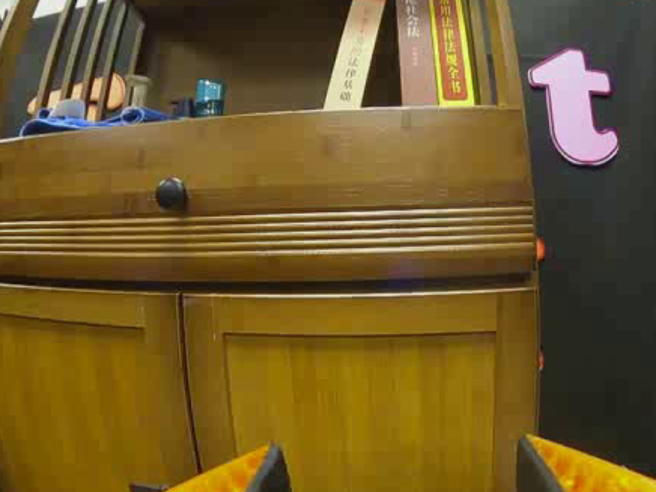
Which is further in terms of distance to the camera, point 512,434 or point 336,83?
point 336,83

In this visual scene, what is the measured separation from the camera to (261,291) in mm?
366

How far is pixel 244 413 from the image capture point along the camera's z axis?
14.15 inches

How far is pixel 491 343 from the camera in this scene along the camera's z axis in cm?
34.2

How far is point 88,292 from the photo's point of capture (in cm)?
37.2

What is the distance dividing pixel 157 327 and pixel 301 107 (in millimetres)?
546

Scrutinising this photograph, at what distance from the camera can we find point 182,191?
0.364 metres

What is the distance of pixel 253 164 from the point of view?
372 mm

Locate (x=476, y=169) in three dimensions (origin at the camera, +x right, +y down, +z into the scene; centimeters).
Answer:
(11.4, -6.7, 35.6)

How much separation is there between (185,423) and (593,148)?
90.6cm

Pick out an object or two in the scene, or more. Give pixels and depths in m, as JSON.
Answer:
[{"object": "shoe cabinet", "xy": [249, 271], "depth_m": 0.361}, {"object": "drawer", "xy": [249, 188], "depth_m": 0.370}]

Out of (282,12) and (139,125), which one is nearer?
(139,125)

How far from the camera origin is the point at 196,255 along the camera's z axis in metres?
0.366

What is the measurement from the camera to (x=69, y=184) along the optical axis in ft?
1.262

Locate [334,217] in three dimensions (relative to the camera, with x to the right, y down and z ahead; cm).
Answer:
(0.5, -2.4, 36.1)

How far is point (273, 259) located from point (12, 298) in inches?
10.20

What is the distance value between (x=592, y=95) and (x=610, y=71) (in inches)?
3.95

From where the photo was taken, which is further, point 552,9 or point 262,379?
point 552,9
